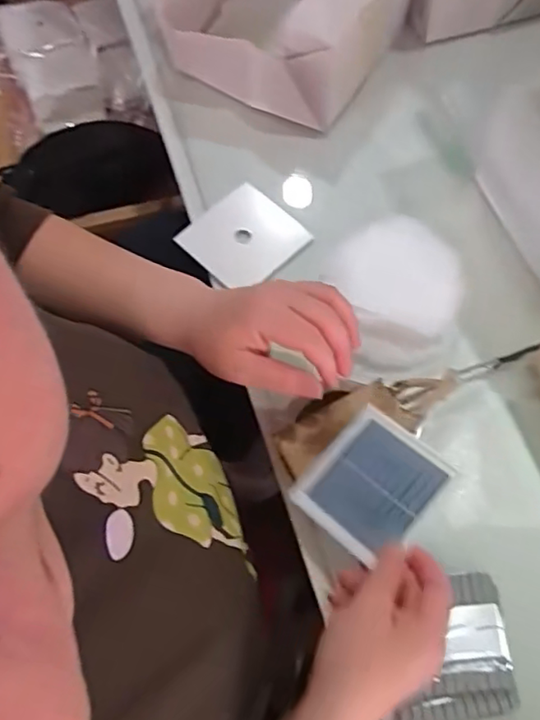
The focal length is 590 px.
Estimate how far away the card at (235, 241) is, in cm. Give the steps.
Endpoints: (212, 280), (289, 214)
True size ≈ 10.1 cm
Apparent size = √((289 - 212)² + (280 - 214)²) = 101 px
Depth = focal length · true size / apparent size = 590 · 10.1 / 101 = 59.0 cm
